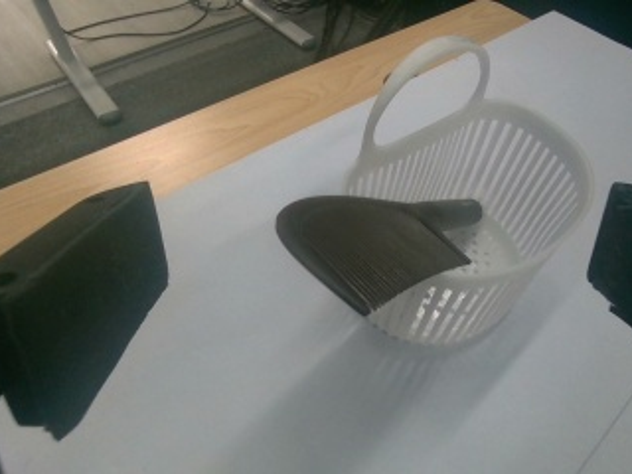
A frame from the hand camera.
[INFO] distance from the surface at (451, 218) to the surface at (571, 388) (cm): 12
[INFO] distance from the surface at (226, 380) to the surface at (115, 50) (cm): 173
[INFO] distance from the surface at (202, 425) to the surface at (631, 139) (cm): 42
[INFO] nearer the camera, the surface at (591, 322) or the surface at (115, 50): surface at (591, 322)
